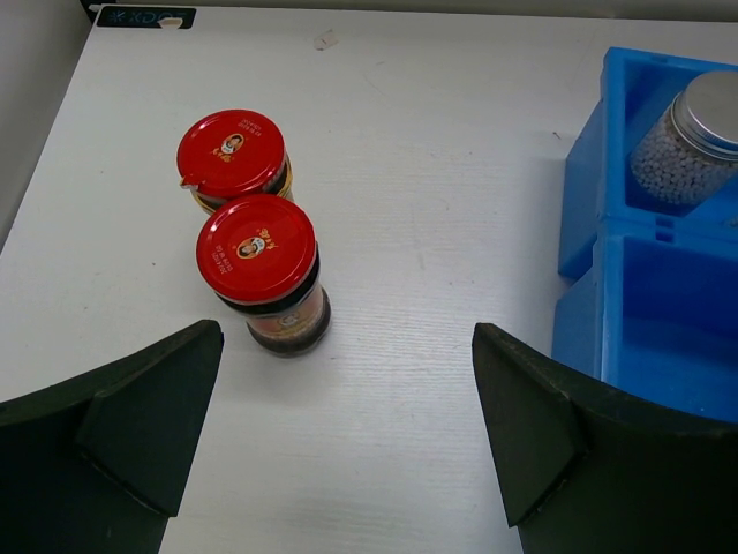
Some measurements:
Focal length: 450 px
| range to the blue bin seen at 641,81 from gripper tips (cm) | 33.7 |
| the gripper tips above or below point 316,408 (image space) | above |
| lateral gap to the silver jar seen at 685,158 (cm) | right: 20.1 |
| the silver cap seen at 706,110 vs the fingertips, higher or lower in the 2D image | higher |
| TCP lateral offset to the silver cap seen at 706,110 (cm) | right: 20.3 |
